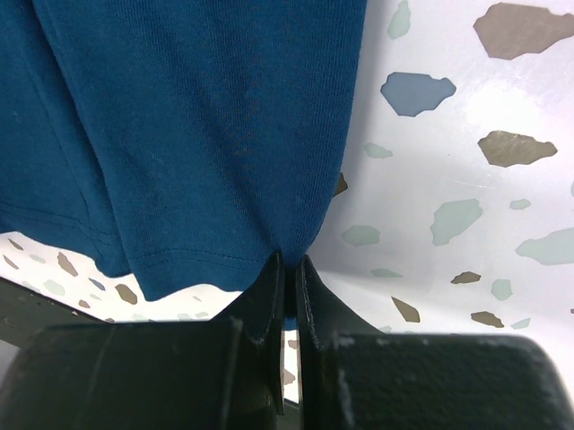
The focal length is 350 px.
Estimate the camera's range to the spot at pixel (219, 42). About 10.1 centimetres
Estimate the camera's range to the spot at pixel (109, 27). About 10.4 centimetres
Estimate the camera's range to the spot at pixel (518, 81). About 8.8 centimetres
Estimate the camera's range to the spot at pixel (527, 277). About 12.4 centimetres
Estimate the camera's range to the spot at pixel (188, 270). About 16.1 centimetres
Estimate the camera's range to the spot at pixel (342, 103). About 9.9 centimetres
